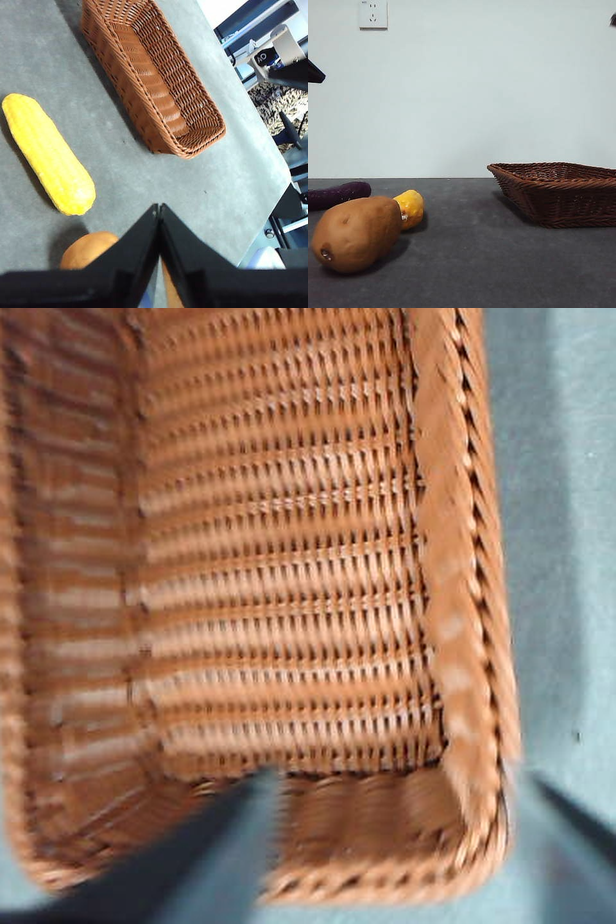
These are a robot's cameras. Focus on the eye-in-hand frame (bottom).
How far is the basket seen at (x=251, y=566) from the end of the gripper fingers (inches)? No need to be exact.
8

